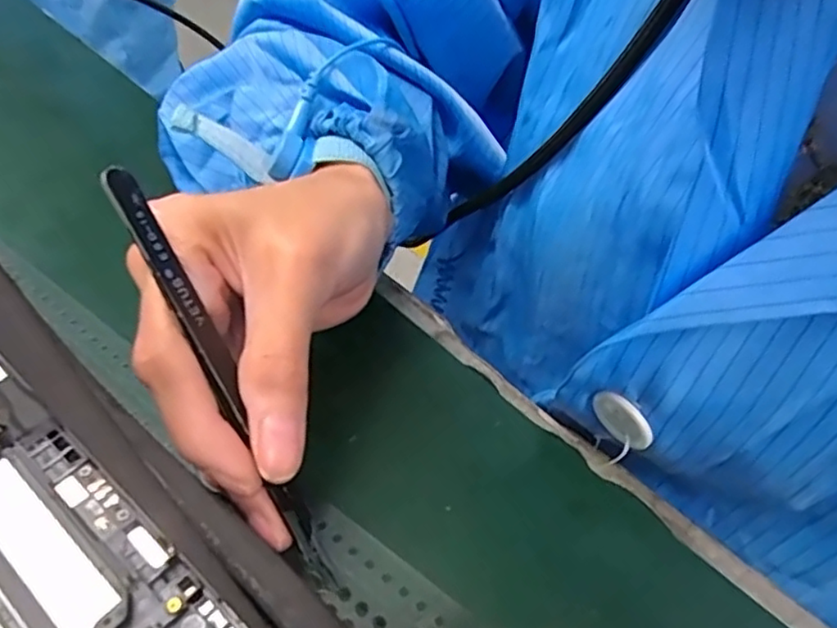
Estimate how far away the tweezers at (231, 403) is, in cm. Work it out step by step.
Opposite edges: (111, 167), (336, 591)
Actual size across the view: about 12.0 cm
Size in the image = sqrt((336 - 111)^2 + (591 - 167)^2) = 480 px
Focal length: about 650 px
Distance from the camera = focal length * actual size / size in the image = 650 * 12.0 / 480 = 16.2 cm
